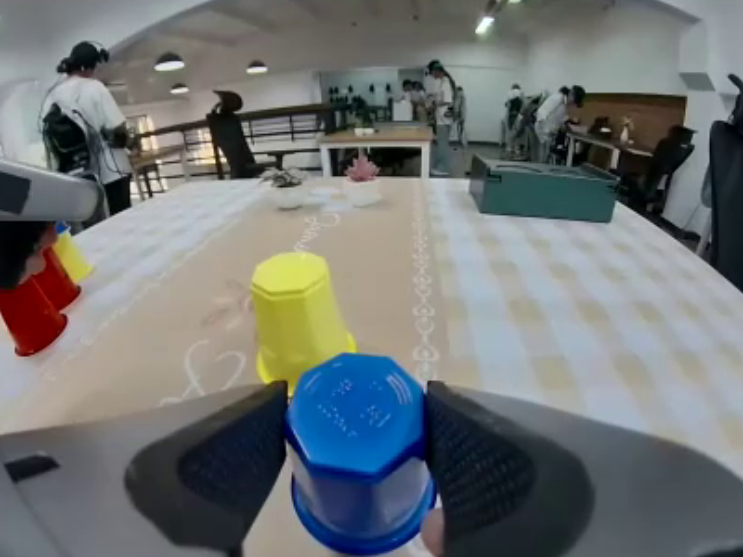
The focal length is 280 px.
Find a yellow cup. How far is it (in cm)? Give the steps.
Position in the image: (299, 325)
Endpoints: (259, 333), (336, 306)
Size in pixels = √((336 − 259)² + (333 − 306)²) = 82 px
Physical size ≈ 4.9 cm
Distance = focal length × physical size / size in pixels = 280 × 4.9 / 82 = 16.7 cm
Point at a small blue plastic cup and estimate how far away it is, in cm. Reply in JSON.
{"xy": [363, 491], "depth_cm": 6.9}
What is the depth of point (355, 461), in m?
0.071
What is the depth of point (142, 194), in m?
2.943
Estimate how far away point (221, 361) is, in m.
0.198
